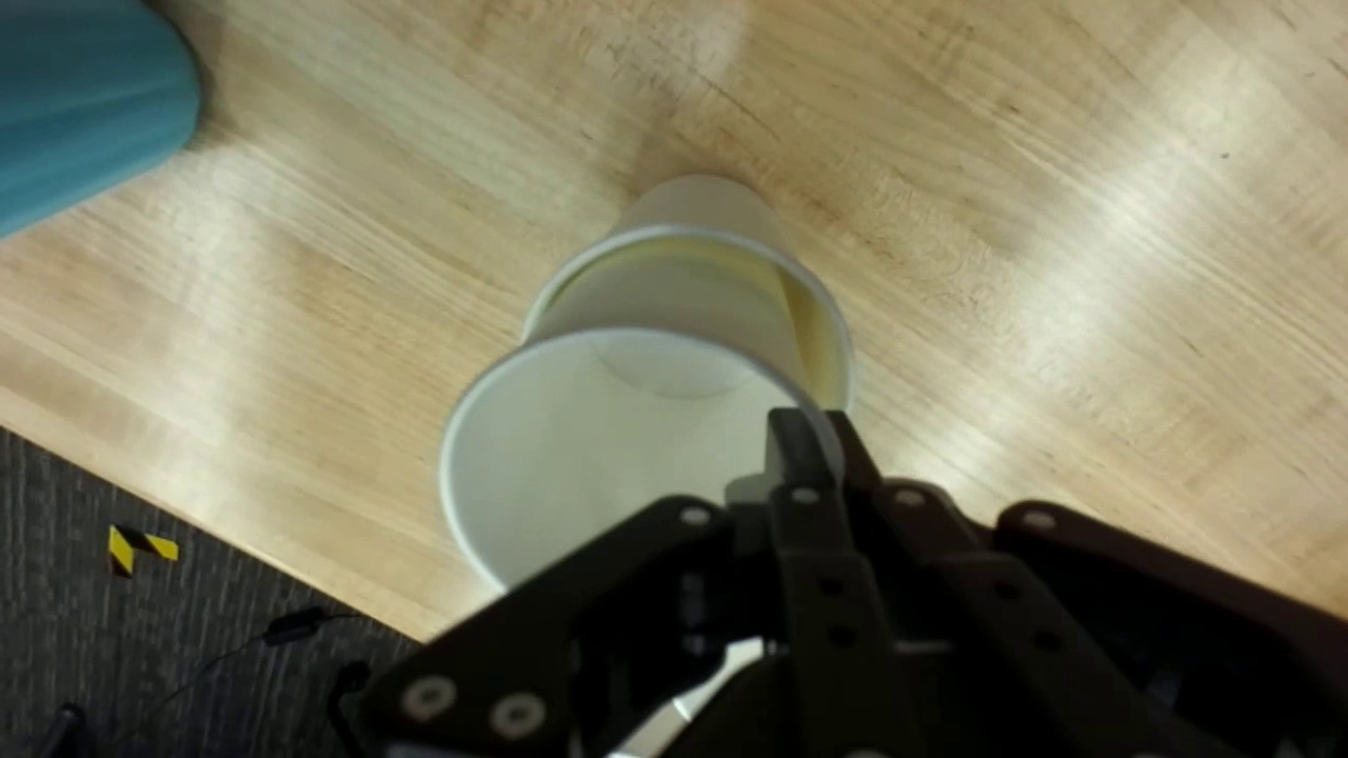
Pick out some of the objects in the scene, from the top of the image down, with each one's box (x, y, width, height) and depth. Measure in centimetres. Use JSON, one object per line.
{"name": "blue cup", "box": [0, 0, 201, 238], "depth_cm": 19.8}
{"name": "yellow black tape", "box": [108, 524, 71, 54], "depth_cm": 166.1}
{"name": "black cable", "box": [108, 607, 256, 143], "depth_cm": 173.1}

